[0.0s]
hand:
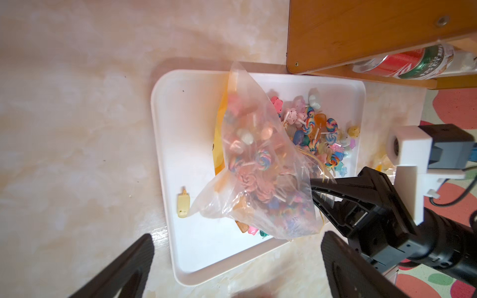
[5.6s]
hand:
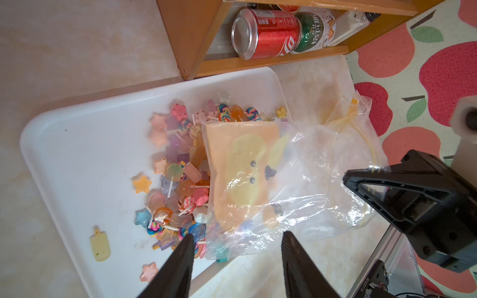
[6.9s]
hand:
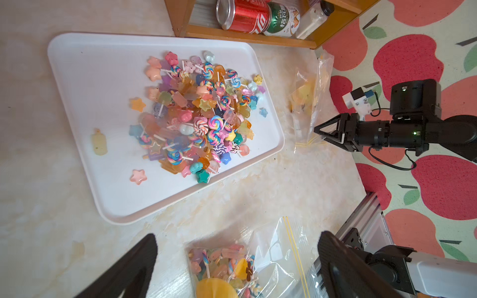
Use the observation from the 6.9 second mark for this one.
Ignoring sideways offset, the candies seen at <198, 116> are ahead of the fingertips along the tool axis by 22.2 centimeters.
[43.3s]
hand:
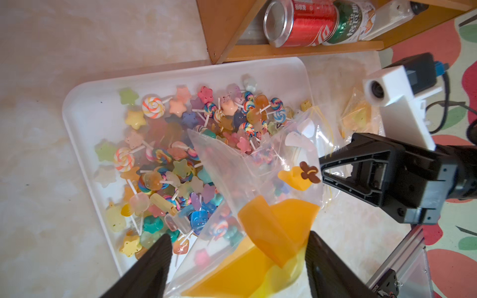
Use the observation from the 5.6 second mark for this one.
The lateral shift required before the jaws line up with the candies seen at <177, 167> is 7.8 centimeters to the left.
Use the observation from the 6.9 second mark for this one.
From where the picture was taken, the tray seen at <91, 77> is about 24.9 centimeters away.
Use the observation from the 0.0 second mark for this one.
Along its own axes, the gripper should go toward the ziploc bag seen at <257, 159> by 2.2 centimeters to the right and 0.3 centimeters up.
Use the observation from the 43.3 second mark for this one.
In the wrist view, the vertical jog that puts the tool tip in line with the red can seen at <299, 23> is 12.8 centimeters up.
